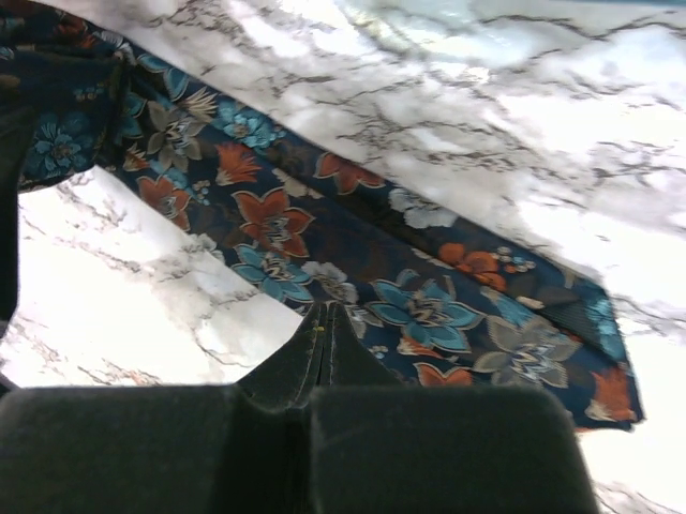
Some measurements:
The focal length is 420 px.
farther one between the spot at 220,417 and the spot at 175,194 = the spot at 175,194
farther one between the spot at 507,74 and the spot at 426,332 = the spot at 426,332
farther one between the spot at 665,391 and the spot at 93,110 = the spot at 93,110
